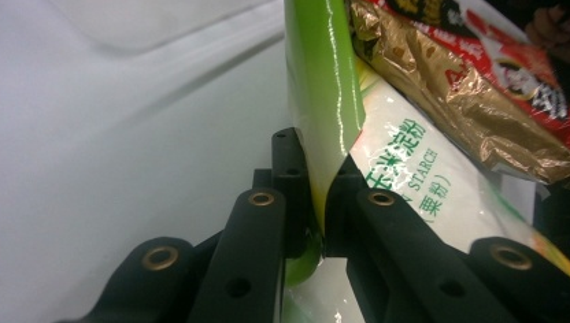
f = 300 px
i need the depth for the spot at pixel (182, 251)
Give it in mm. 61
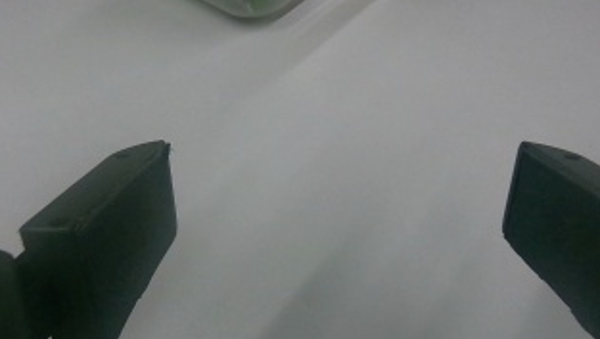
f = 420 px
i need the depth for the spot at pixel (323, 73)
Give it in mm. 191
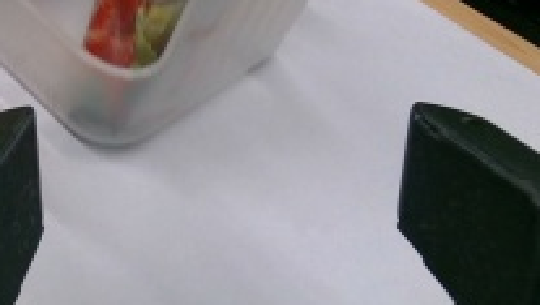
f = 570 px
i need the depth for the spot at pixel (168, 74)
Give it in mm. 193
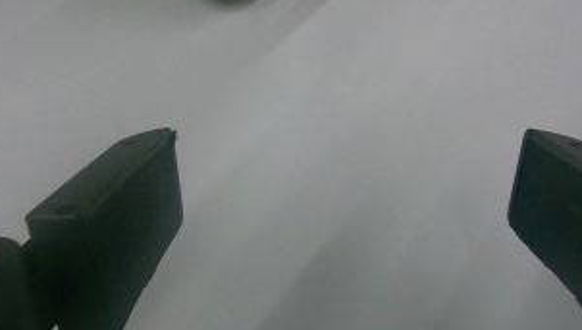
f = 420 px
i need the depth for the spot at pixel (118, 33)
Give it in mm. 217
